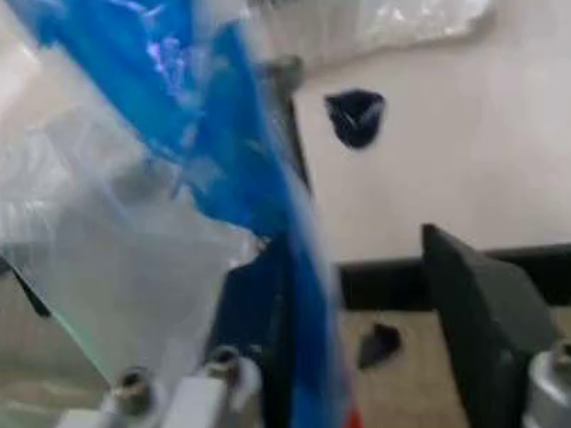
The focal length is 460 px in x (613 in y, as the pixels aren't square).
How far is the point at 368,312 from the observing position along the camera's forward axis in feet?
1.81

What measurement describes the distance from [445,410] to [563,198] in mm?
181

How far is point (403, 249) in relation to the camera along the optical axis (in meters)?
0.51

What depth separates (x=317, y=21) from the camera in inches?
18.07

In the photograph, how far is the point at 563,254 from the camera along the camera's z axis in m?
0.41

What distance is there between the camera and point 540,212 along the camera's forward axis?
16.46 inches

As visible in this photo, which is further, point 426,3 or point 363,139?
point 363,139

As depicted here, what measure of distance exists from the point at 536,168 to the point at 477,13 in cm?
12.2

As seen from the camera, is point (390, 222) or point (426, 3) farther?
point (390, 222)

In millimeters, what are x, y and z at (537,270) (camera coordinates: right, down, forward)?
(248, 41, 431)

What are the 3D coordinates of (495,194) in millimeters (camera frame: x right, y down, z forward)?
(205, -15, 435)

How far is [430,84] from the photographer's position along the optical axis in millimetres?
434

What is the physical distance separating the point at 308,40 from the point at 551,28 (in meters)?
0.22

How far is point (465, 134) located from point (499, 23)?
0.08 metres

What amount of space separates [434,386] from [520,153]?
18.2cm

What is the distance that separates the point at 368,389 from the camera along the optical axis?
1.509 ft

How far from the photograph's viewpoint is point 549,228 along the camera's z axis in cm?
41.9

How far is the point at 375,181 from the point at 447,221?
0.272 ft

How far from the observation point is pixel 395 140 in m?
0.47

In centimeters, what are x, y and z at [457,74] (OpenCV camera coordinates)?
(15.8, -9.6, 41.7)
